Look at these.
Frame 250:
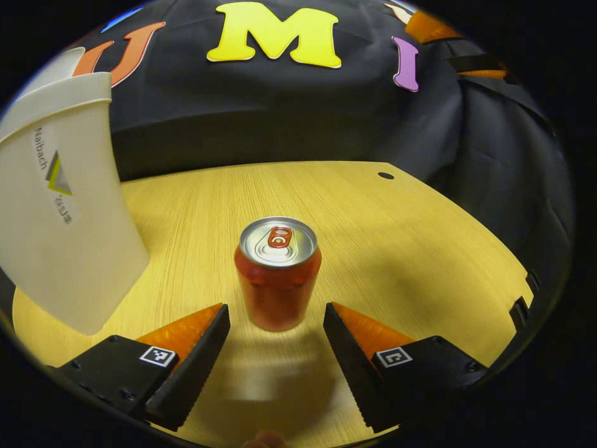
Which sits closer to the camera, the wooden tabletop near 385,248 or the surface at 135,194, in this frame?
wooden tabletop near 385,248

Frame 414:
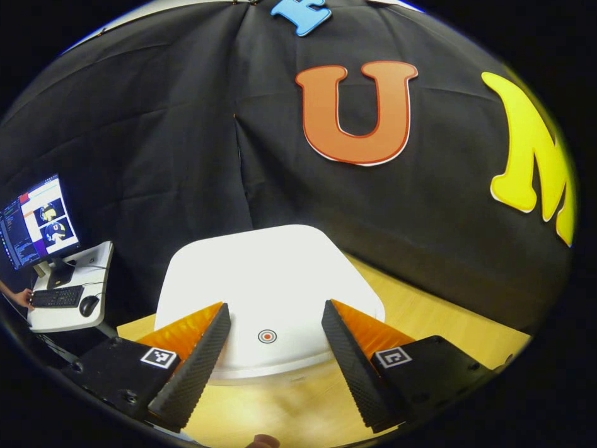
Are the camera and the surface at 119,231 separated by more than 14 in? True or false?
True.

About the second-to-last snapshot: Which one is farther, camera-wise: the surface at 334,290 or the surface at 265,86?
surface at 265,86

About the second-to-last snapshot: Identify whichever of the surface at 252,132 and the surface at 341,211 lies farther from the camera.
surface at 252,132

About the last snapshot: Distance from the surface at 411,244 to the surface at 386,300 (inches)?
6.6

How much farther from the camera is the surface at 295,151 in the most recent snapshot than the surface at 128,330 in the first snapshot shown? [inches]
14.6

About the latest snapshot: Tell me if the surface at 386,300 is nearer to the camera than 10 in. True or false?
False.

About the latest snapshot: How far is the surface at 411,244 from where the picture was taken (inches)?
14.7

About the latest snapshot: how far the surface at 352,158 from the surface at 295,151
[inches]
6.6

